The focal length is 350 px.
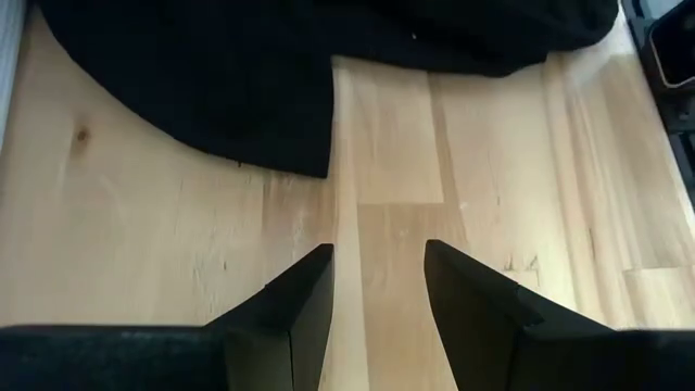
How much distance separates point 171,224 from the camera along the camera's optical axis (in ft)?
0.535

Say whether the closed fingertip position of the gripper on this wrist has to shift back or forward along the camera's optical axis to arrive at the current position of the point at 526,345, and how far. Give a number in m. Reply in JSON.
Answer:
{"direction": "back", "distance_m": 0.053}

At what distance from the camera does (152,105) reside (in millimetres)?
174

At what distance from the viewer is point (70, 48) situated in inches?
7.06

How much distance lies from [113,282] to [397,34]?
191 millimetres

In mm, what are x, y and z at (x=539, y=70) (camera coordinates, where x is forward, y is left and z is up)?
(219, -119, 81)

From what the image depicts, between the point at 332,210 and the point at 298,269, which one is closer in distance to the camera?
the point at 298,269

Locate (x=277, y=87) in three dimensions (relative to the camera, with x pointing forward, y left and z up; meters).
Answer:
(0.185, 0.038, 0.059)

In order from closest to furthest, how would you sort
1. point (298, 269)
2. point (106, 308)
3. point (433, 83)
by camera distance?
1. point (298, 269)
2. point (106, 308)
3. point (433, 83)

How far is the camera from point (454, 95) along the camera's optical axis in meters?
0.204

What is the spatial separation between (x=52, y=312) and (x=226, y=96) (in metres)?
0.122

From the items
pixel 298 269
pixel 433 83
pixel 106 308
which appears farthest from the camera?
pixel 433 83

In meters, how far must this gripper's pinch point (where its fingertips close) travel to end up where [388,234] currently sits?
0.066

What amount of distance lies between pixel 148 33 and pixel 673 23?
289 mm

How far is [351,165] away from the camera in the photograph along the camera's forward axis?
7.21 inches

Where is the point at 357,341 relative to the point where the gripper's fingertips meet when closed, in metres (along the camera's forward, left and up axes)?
(0.049, 0.007, -0.045)

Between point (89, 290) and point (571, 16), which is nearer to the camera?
point (89, 290)

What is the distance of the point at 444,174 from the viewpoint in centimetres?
18.9

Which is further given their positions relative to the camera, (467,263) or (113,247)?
(113,247)

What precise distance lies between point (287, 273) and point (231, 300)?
0.289 feet

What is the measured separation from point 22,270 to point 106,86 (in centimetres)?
9.3

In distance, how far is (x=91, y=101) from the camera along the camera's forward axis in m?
0.176

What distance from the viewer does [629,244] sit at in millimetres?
191

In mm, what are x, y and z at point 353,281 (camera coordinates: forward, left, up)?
(166, -1, -39)

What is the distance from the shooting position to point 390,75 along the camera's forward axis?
20.2cm

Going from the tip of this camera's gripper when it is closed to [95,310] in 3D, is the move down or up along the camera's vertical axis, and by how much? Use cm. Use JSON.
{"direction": "down", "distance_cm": 2.8}

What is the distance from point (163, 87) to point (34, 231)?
0.087 metres
